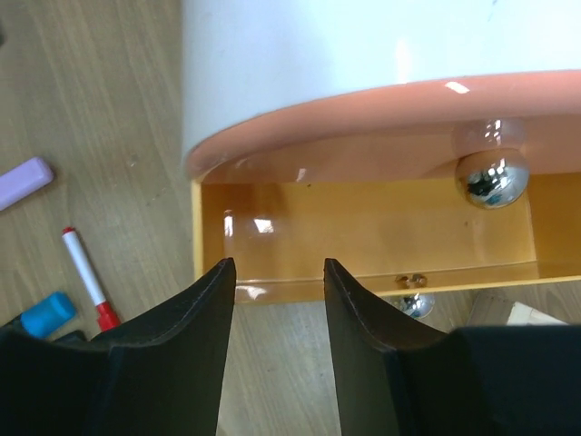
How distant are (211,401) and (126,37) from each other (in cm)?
33.6

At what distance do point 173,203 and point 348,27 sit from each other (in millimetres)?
265

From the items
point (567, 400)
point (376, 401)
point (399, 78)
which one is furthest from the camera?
point (399, 78)

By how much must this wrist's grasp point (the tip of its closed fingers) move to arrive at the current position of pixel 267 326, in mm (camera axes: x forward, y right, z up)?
(170, -17, -76)

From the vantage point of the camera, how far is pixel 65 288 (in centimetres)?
30.7

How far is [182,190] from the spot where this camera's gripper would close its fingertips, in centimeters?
20.0

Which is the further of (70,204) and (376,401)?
(70,204)

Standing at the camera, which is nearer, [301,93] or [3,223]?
[301,93]

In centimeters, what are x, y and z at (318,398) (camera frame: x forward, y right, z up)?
(31.9, 2.3, -16.1)

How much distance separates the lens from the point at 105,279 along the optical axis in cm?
31.0

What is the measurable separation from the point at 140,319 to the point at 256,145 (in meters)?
0.056

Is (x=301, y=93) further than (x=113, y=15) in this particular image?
No

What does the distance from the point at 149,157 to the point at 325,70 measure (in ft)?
0.888

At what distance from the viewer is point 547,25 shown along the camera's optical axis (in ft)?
0.261

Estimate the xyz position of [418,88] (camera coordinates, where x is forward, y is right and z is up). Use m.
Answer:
(0.083, 0.030, 0.031)

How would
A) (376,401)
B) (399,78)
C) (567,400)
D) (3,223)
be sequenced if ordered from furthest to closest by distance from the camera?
(3,223) > (399,78) > (376,401) > (567,400)

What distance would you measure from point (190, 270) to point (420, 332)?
27.1cm

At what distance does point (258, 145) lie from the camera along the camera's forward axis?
0.338 feet

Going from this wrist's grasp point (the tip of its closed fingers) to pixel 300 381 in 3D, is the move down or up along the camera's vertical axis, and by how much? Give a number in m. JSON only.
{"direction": "down", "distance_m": 0.125}

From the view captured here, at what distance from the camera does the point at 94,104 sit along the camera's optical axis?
1.043 feet

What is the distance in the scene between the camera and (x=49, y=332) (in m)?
0.294

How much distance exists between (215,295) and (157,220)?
8.93 inches

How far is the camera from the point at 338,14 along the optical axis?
85mm

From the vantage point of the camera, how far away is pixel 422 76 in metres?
0.082

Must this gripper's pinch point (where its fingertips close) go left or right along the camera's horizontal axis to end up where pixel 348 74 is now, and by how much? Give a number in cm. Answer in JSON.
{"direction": "right", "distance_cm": 1.9}

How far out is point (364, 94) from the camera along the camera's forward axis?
85 millimetres

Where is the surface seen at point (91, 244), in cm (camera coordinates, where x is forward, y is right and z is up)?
(31.1, -17.7, -2.2)
